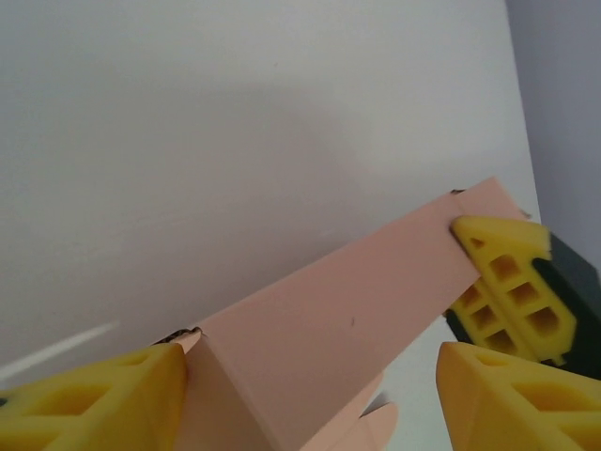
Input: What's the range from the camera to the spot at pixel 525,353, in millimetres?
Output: ~129 millimetres.
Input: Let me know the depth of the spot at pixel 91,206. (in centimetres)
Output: ~18.8 centimetres.
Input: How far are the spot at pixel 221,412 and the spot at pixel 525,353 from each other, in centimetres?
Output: ~10.7 centimetres.
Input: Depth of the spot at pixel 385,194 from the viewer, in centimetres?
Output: ~34.7 centimetres.
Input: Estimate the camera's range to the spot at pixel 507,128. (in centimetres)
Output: ~54.8 centimetres.
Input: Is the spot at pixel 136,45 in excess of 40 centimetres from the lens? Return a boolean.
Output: False
